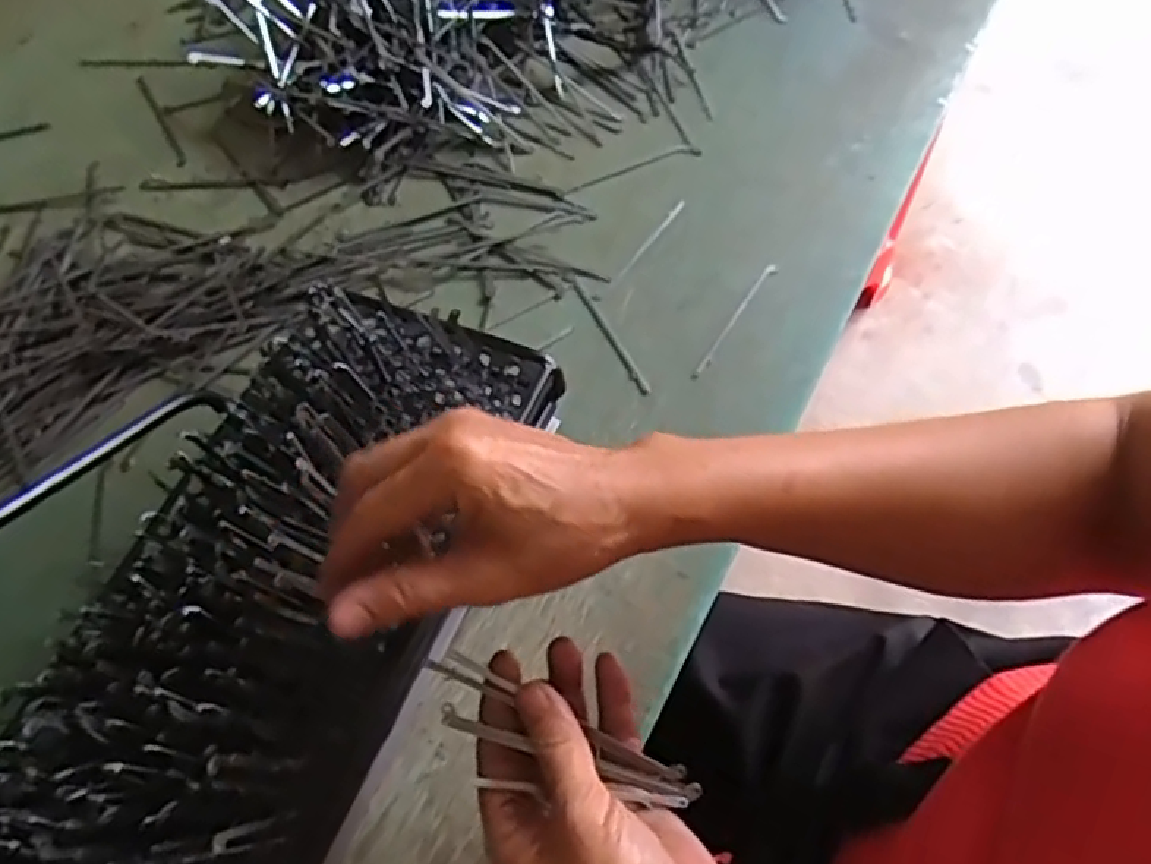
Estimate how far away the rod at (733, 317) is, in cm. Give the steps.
Edge pixels: (775, 264), (691, 377)
Physical size ≈ 9.4 cm
Size in the image = sqrt((775 - 691)^2 + (377 - 264)^2) = 141 px
Focal length ≈ 830 px
Distance from the camera = focal length * physical size / size in the image = 830 * 9.4 / 141 = 55.3 cm
